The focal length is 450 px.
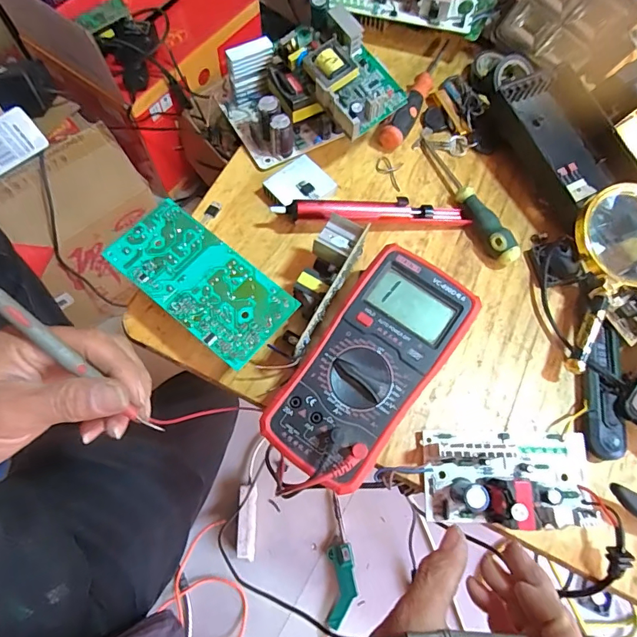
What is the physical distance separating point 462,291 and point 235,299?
0.578 ft

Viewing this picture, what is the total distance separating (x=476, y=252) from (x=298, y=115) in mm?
215

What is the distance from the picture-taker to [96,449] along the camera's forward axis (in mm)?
507

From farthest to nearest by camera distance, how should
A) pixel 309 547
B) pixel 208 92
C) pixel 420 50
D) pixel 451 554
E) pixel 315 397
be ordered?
pixel 208 92 > pixel 309 547 > pixel 420 50 > pixel 315 397 > pixel 451 554

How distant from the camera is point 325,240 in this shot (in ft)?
1.184

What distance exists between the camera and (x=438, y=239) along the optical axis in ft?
1.393

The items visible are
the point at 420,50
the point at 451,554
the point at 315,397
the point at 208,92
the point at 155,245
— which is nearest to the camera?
the point at 451,554

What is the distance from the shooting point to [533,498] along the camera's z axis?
0.308 metres

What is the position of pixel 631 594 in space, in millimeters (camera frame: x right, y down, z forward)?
(228, 201, 326)

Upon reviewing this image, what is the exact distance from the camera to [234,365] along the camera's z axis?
33.3 centimetres

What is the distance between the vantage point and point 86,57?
766 mm

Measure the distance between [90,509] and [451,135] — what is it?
1.788 ft

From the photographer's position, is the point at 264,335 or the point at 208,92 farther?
the point at 208,92

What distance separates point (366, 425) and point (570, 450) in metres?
0.166

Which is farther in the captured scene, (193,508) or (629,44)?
(193,508)

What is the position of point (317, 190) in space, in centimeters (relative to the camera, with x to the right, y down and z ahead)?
(-0.1, -11.9, 41.4)

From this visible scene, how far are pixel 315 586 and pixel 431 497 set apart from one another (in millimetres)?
566

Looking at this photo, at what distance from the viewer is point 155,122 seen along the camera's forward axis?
856 mm

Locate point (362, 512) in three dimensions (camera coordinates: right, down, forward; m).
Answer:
(0.083, 0.361, 0.832)

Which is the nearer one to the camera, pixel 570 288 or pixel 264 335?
pixel 264 335

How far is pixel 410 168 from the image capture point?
17.81 inches

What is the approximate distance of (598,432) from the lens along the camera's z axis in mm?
349

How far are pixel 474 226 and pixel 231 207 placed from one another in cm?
23.2
